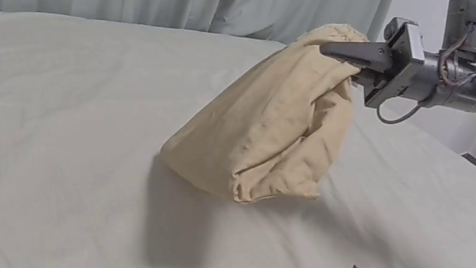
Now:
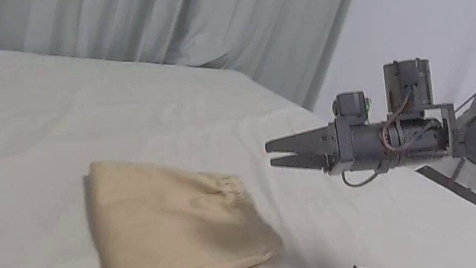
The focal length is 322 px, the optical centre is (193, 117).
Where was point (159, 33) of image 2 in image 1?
[206, 0]
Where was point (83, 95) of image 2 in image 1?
[132, 57]
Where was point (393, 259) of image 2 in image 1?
[441, 235]
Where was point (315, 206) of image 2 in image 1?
[365, 177]
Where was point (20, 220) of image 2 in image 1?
[76, 172]
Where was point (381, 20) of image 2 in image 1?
out of view
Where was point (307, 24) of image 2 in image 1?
out of view
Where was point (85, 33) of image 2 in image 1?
out of view
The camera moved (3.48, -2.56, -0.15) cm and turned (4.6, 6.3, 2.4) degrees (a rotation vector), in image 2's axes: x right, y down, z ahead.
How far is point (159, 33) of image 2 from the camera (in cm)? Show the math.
Same point in image 1: (206, 0)
Lens distortion: small
Without the rotation = (206, 0) rotated by (-4.6, -6.3, -2.4) degrees = (166, 29)
Disparity in x = 166 − 159 = 7 px, too small to triangulate
Depth by eye ≈ 139.7 cm
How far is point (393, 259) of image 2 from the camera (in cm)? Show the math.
Same point in image 1: (441, 235)
Lens distortion: too large to triangulate
Depth by eye ≈ 50.4 cm
